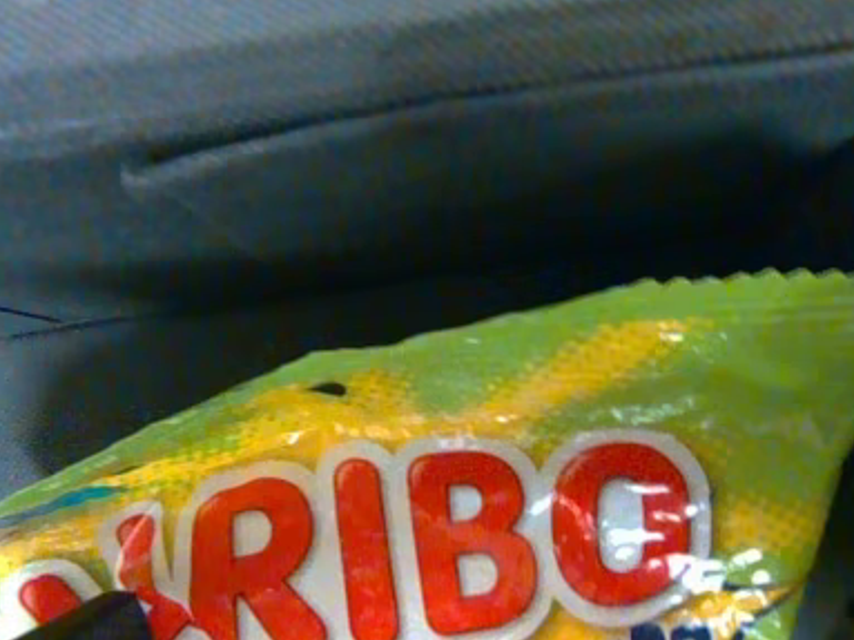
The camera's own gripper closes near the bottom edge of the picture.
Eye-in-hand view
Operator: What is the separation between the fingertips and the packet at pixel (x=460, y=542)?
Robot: 1.9 cm
